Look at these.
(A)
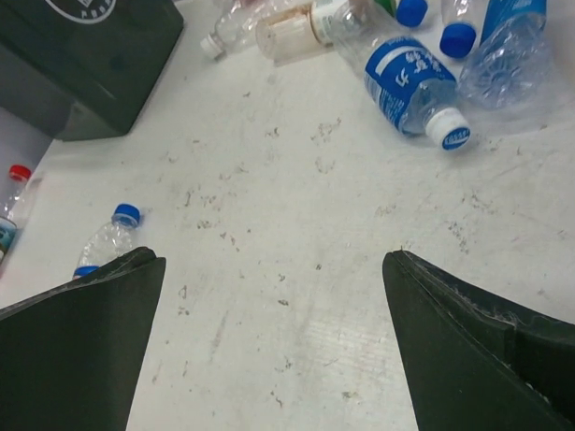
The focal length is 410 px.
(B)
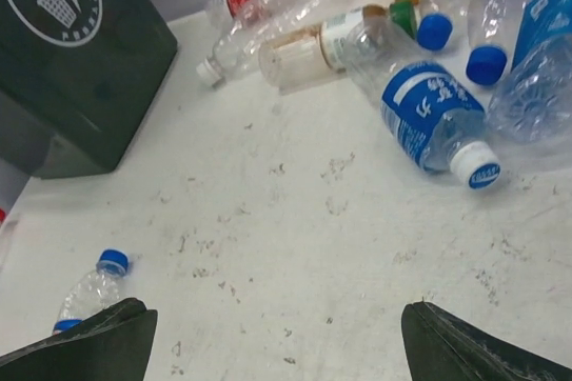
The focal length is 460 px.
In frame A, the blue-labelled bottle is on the right.
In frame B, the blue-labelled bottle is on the right.
